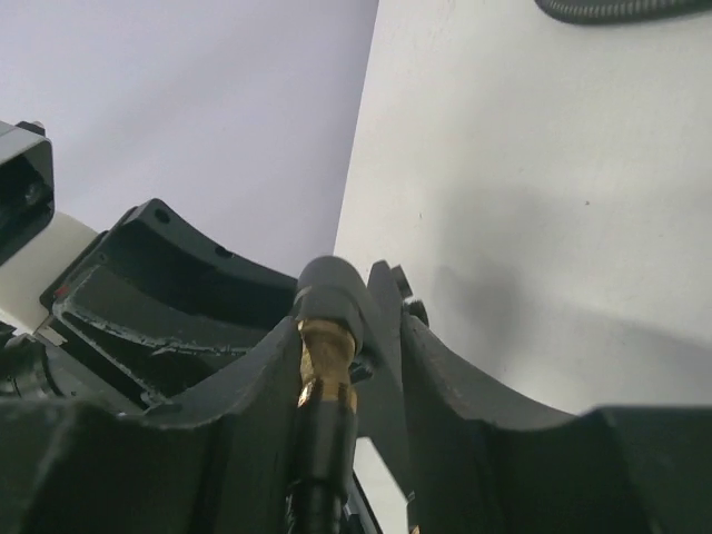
What's the distance to the connector @ (x=325, y=362) from the camera position (cm)? No need to be exact. I'd say 14 cm.
I want to know how far the spot at (x=105, y=109) is from the camera. Measure in cm. No need to be exact. The depth is 62 cm.
How far away does the spot at (x=162, y=488) sit from the point where this was shot (cm)? No need to be exact. That's 5 cm.
Depth estimate for the spot at (x=379, y=342), please. Measure in cm. No need to be exact. Looks like 18 cm.
